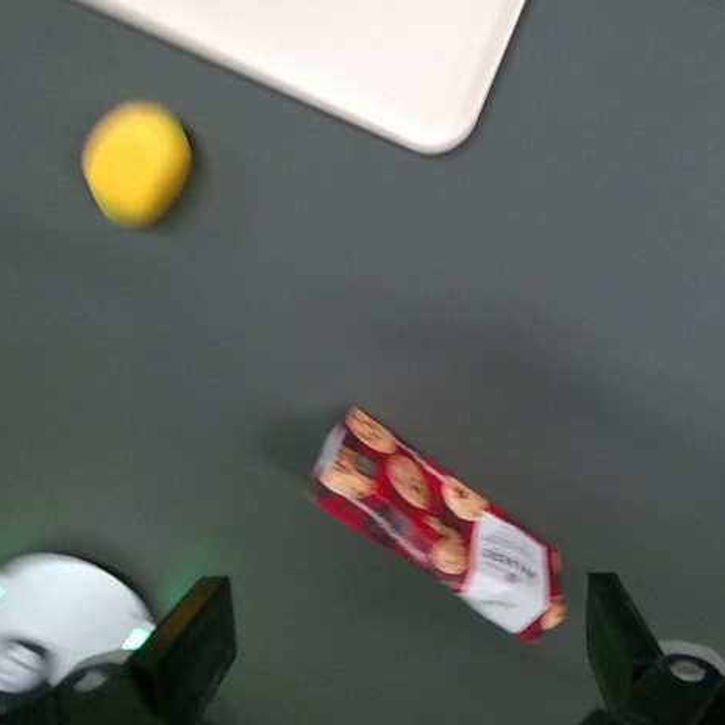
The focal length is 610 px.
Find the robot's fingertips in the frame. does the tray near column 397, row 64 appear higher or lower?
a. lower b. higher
b
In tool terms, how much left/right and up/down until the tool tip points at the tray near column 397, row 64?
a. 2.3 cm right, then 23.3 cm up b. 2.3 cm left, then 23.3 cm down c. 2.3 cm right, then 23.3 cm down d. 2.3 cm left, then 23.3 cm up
d
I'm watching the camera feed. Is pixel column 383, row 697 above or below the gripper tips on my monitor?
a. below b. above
a
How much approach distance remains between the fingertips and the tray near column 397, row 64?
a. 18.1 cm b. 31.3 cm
b
